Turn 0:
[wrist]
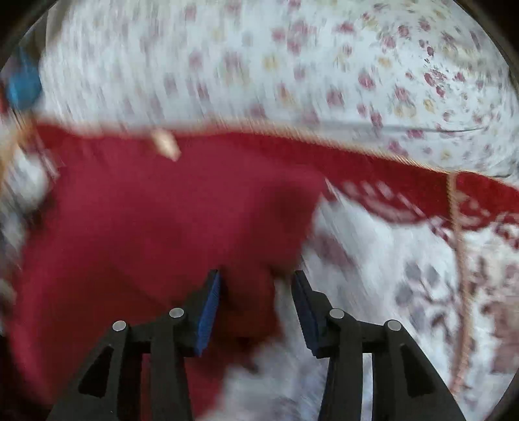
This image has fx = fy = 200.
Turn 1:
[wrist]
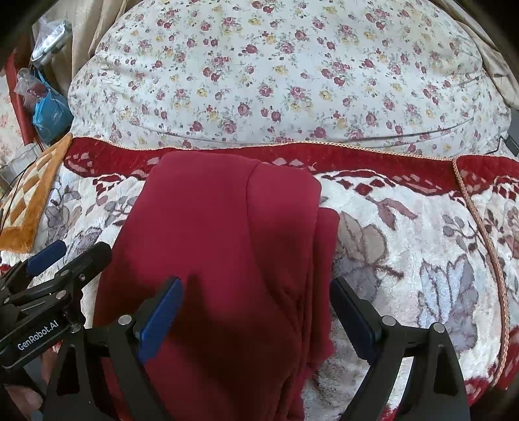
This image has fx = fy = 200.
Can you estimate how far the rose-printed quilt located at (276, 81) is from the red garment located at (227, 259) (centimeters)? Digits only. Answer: 36.4
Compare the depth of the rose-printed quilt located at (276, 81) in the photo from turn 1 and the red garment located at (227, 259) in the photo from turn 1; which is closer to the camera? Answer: red garment
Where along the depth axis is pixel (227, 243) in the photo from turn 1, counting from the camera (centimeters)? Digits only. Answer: 13.9
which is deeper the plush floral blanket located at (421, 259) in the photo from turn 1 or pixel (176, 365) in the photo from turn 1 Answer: plush floral blanket located at (421, 259) in the photo from turn 1
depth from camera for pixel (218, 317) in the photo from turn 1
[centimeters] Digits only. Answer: 11.0
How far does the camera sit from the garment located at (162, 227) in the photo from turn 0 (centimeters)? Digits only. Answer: 17.4
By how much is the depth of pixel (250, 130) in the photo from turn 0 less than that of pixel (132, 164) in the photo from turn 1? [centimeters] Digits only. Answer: 12.7
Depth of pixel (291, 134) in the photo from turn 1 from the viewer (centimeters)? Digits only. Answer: 37.0
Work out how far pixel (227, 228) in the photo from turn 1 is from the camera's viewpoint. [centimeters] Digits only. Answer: 14.7
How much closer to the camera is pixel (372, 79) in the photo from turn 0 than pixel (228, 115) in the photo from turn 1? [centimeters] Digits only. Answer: 17.2
